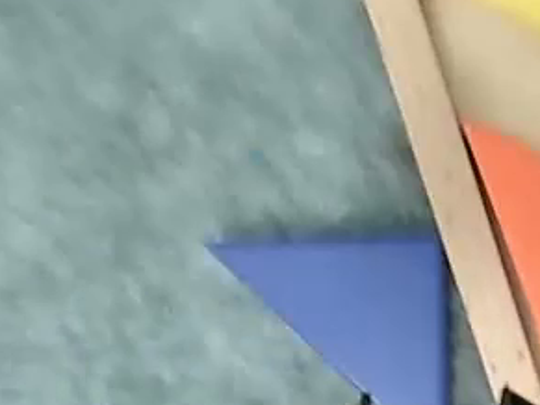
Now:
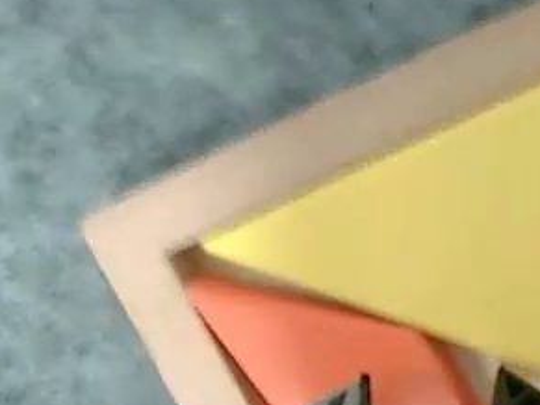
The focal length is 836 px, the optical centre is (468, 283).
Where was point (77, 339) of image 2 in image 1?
[318, 58]
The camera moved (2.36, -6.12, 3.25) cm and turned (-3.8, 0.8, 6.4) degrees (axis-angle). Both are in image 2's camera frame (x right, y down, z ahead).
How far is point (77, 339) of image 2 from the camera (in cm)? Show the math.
Match in image 1: (318, 58)
Lens distortion: small
With the camera's turn undone = (318, 58) rotated by (3.8, -0.8, -6.4) degrees = (275, 16)
Shift in y = 16 - 339 = -323 px
Pixels from centre = 16 - 283 = -267 px
Depth = (focal length · move down - pixels from centre · move ahead) / shift = (836 · (-6.12) - (-267) · 3.25) / (-323) = (-5116.32 - (-867.75)) / (-323) = -4248.57 / (-323) = 13.2 cm
